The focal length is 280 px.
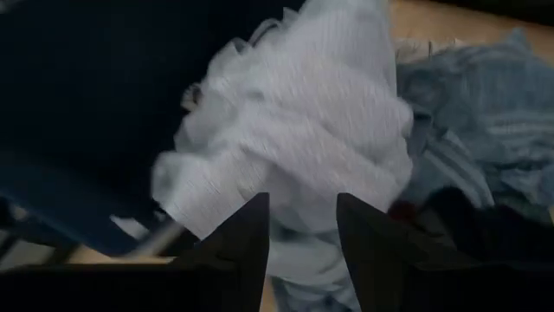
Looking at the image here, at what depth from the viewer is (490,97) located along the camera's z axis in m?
0.31

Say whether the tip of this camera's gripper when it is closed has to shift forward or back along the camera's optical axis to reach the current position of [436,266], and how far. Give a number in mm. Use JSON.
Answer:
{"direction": "back", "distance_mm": 53}

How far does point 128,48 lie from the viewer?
36.9 centimetres

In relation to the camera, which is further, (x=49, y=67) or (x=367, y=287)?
(x=49, y=67)

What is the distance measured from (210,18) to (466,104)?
0.39 metres

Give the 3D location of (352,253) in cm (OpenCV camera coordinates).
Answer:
(2.4, 3.0, 9.0)

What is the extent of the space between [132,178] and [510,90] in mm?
505

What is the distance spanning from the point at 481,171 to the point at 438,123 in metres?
0.07

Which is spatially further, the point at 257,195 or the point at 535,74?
the point at 535,74

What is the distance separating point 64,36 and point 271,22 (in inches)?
10.49

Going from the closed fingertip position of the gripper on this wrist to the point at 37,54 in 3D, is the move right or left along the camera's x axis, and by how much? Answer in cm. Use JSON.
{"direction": "left", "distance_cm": 26.3}

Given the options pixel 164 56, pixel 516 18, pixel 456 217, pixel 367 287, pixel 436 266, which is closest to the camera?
pixel 436 266

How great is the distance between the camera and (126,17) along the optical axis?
1.164 ft

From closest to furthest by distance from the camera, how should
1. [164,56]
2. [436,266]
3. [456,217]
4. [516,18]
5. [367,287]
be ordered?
[436,266]
[367,287]
[456,217]
[164,56]
[516,18]

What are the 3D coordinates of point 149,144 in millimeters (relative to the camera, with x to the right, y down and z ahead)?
(-202, -23, 436)

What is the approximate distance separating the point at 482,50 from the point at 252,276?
0.37 m

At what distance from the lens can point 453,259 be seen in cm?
6.0

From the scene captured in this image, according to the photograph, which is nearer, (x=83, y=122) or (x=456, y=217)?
(x=456, y=217)

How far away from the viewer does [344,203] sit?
97 millimetres

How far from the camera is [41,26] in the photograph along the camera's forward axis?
0.29 metres

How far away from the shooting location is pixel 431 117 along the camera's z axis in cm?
31.7

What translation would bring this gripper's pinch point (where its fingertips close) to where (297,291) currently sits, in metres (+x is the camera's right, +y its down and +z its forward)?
(0.010, 0.128, 0.201)

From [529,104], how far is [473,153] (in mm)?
100

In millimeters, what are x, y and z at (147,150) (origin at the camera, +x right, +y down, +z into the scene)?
(-205, -13, 436)

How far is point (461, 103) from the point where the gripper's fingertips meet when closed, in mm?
290

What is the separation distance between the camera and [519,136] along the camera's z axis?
1.038 feet

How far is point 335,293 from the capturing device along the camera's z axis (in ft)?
0.96
